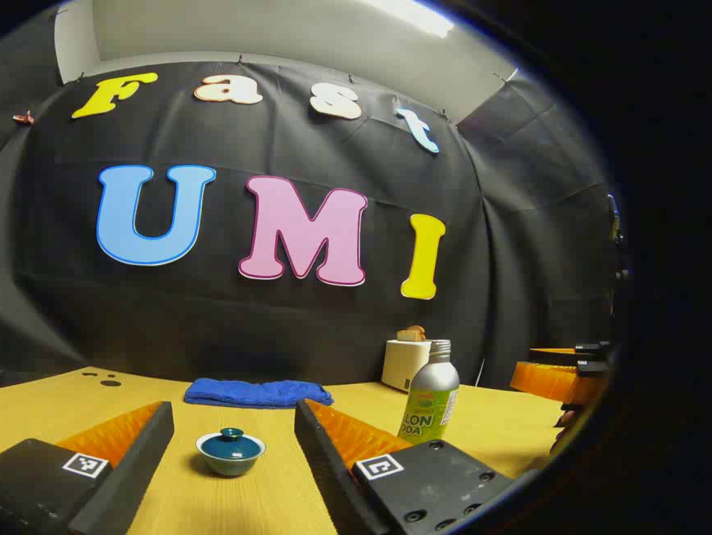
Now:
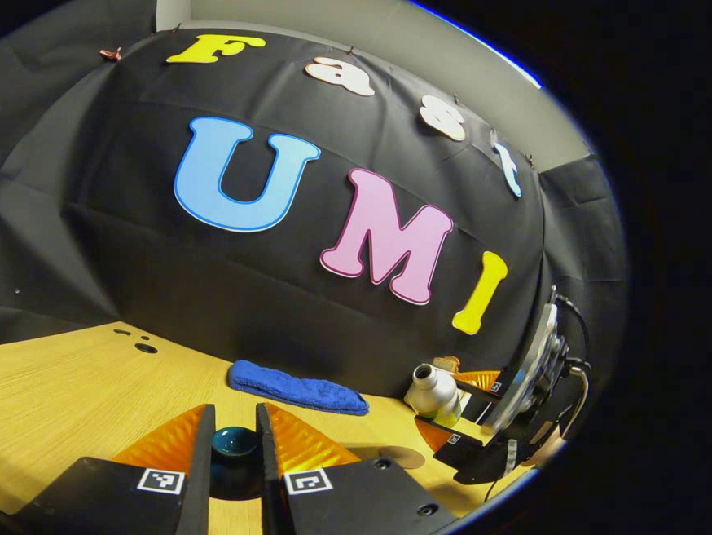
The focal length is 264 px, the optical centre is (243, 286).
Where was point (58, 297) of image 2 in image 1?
[31, 354]
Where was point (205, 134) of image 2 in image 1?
[113, 183]
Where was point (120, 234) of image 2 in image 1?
[65, 289]
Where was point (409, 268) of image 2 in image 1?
[331, 254]
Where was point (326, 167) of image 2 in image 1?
[225, 184]
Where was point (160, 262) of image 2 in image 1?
[104, 306]
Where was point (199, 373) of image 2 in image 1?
[160, 395]
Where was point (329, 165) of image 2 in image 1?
[228, 181]
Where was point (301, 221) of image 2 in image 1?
[213, 240]
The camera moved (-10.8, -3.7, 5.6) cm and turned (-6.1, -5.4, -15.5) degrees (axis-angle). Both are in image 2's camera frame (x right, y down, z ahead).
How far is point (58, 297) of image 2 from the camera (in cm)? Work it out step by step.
Same point in image 1: (31, 354)
Lens distortion: too large to triangulate
Estimated depth ~ 59.4 cm
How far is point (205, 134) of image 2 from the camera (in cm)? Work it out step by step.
Same point in image 1: (113, 183)
Lens distortion: too large to triangulate
Estimated depth ~ 57.7 cm
